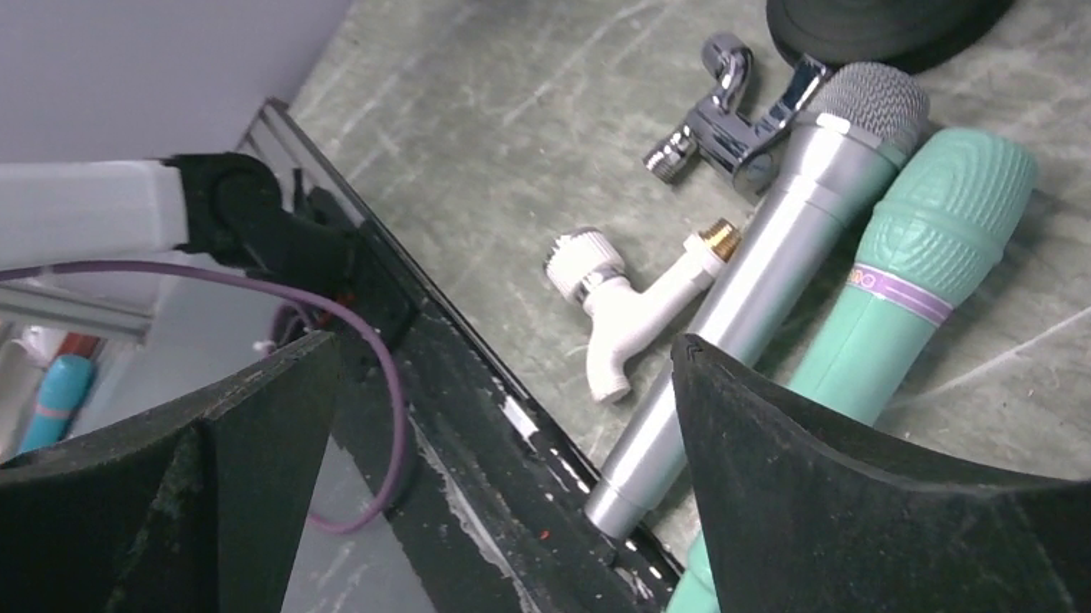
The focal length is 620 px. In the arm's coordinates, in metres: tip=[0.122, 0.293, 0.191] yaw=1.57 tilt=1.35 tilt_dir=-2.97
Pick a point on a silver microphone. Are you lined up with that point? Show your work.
Silver microphone: pixel (856, 134)
Going straight down, the gripper lands at: (759, 437)
Gap right in the picture ≈ 0.071 m
Gap up in the picture ≈ 0.106 m
Picture right, in the arm's axes = (cos(yaw), sin(yaw)) = (cos(1.57), sin(1.57)) = (0.001, 1.000)
Picture up, in the arm's axes = (-sin(yaw), cos(yaw)) = (-1.000, 0.001)
Move = gap right · picture right + gap up · picture up = 0.071 · (0.001, 1.000) + 0.106 · (-1.000, 0.001) = (-0.106, 0.071) m
Goal = tip + move = (0.122, 0.293) + (-0.106, 0.071) = (0.016, 0.364) m
Distance to move = √((-0.106)² + 0.071²) = 0.128 m
Lined up (within 0.02 m)? 0.128 ≥ 0.02, so no
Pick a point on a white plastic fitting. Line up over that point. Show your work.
White plastic fitting: pixel (584, 266)
Going straight down, the gripper lands at: (759, 437)
Gap right in the picture ≈ -0.063 m
Gap up in the picture ≈ 0.088 m
Picture right, in the arm's axes = (cos(yaw), sin(yaw)) = (cos(1.57), sin(1.57)) = (0.001, 1.000)
Picture up, in the arm's axes = (-sin(yaw), cos(yaw)) = (-1.000, 0.001)
Move = gap right · picture right + gap up · picture up = -0.063 · (0.001, 1.000) + 0.088 · (-1.000, 0.001) = (-0.088, -0.063) m
Goal = tip + move = (0.122, 0.293) + (-0.088, -0.063) = (0.034, 0.230) m
Distance to move = √((-0.088)² + (-0.063)²) = 0.108 m
Already lined up (within 0.02 m)? 0.108 ≥ 0.02, so no
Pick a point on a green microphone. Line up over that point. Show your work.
Green microphone: pixel (948, 211)
Going straight down, the gripper lands at: (759, 437)
Gap right in the picture ≈ 0.092 m
Gap up in the picture ≈ 0.065 m
Picture right, in the arm's axes = (cos(yaw), sin(yaw)) = (cos(1.57), sin(1.57)) = (0.001, 1.000)
Picture up, in the arm's axes = (-sin(yaw), cos(yaw)) = (-1.000, 0.001)
Move = gap right · picture right + gap up · picture up = 0.092 · (0.001, 1.000) + 0.065 · (-1.000, 0.001) = (-0.065, 0.092) m
Goal = tip + move = (0.122, 0.293) + (-0.065, 0.092) = (0.057, 0.385) m
Distance to move = √((-0.065)² + 0.092²) = 0.113 m
Already lined up (within 0.02 m)? 0.113 ≥ 0.02, so no
